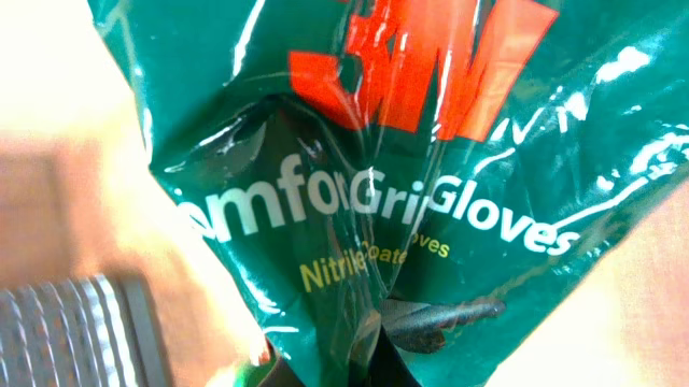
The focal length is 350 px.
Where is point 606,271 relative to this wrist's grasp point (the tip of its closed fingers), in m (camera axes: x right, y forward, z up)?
(0.158, 0.111, -0.012)

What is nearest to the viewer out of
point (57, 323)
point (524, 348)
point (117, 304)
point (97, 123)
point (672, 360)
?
point (672, 360)

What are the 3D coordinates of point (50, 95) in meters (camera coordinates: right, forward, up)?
(-0.531, 0.630, 0.177)

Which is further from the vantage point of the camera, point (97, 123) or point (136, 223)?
point (97, 123)

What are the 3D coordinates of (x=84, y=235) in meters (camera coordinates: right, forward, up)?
(-0.535, 0.721, -0.091)

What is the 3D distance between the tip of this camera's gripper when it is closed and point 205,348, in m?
0.465

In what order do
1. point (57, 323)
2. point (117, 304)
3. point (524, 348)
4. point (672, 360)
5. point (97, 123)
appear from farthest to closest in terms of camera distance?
1. point (97, 123)
2. point (117, 304)
3. point (57, 323)
4. point (524, 348)
5. point (672, 360)

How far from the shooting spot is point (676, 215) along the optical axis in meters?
0.185

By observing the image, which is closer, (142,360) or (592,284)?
(592,284)

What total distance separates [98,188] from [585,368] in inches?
29.90

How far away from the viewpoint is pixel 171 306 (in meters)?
0.524

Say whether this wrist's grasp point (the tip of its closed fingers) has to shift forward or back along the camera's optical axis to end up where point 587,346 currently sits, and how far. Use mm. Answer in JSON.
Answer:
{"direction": "forward", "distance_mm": 120}

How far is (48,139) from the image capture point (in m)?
0.776

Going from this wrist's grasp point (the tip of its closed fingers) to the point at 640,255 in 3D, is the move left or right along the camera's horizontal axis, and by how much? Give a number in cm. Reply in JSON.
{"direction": "right", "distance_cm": 16.9}

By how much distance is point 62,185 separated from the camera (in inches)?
30.47

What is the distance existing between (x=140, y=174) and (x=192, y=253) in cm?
17.1

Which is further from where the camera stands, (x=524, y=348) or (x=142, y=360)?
(x=142, y=360)

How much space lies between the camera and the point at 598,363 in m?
0.213

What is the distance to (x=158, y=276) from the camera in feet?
1.767

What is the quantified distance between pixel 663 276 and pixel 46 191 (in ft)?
3.562

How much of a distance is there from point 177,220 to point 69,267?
0.520m

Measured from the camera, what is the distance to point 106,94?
1.939 ft

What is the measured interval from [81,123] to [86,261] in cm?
28.8

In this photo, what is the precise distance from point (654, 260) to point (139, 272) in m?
0.648

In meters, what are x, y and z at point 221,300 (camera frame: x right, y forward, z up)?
(-0.153, 0.445, -0.139)

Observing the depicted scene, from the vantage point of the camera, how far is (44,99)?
0.637m

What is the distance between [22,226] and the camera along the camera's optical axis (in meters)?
0.777
